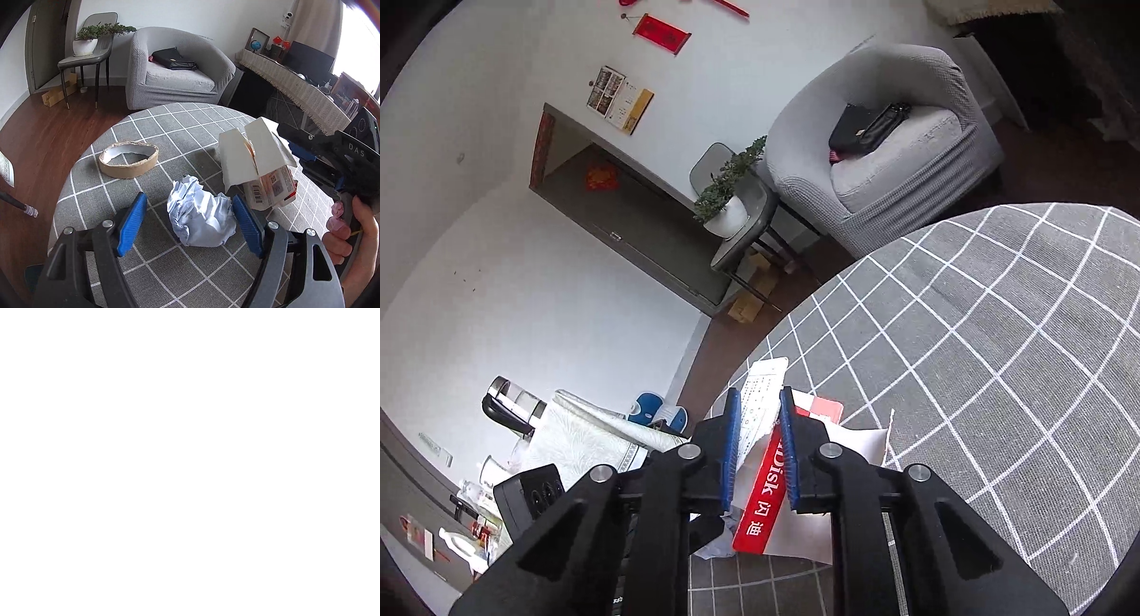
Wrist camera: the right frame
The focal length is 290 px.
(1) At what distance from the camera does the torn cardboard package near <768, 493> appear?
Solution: In camera coordinates, the torn cardboard package near <768, 493> has a depth of 10.0 centimeters.
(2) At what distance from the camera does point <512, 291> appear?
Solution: In camera coordinates, point <512, 291> has a depth of 150.4 centimeters.
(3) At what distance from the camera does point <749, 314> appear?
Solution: In camera coordinates, point <749, 314> has a depth of 173.6 centimeters.
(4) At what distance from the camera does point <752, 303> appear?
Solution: In camera coordinates, point <752, 303> has a depth of 173.4 centimeters.
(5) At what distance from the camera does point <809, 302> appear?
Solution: In camera coordinates, point <809, 302> has a depth of 28.1 centimeters.
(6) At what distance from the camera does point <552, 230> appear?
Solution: In camera coordinates, point <552, 230> has a depth of 181.9 centimeters.
